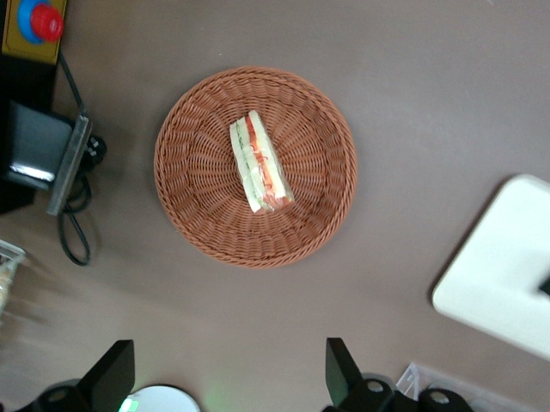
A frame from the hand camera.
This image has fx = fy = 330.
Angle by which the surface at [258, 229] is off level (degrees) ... 5°
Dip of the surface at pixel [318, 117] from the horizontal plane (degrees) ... 65°
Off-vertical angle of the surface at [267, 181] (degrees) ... 48°
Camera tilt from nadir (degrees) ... 16°
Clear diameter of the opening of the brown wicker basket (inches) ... 10.8 in
